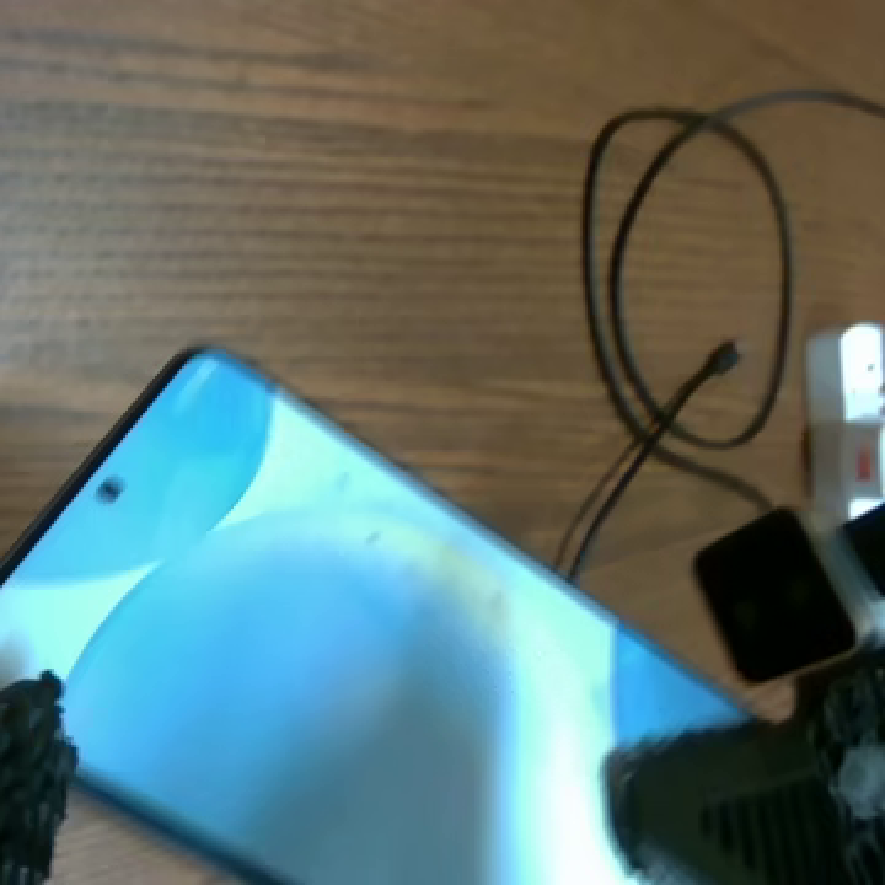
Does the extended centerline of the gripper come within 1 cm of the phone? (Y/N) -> N
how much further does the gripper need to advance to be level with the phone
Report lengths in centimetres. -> 2.5 cm from the fingertips.
